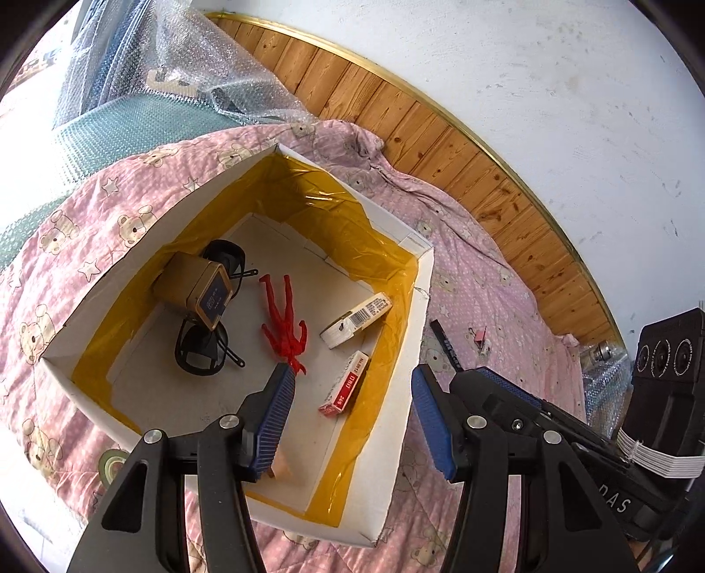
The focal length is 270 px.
What's the camera depth reading for the spot at pixel [130, 329]? In cm, please. Reply in plain English.
I'd estimate 17.5 centimeters.
What's the camera depth reading for the spot at pixel [533, 234]? In cm, please. Reply in plain English.
I'd estimate 58.5 centimeters.
What's the camera depth reading for the spot at pixel [372, 124]? In cm, please. Reply in plain English.
I'd estimate 54.9 centimeters.
What's the camera depth reading for the spot at pixel [529, 439]? In cm, please. Reply in plain English.
I'd estimate 6.7 centimeters.
What's the camera depth reading for the spot at pixel [391, 429]? In cm, please. Reply in plain English.
I'd estimate 17.4 centimeters.
What's the camera depth reading for the spot at pixel [290, 169]? In cm, please. Reply in plain English.
I'd estimate 28.3 centimeters.
Find the distance between the spot at pixel [502, 124] and the camera. In cm, please. Reply in plain English.
I'd estimate 44.5 centimeters.
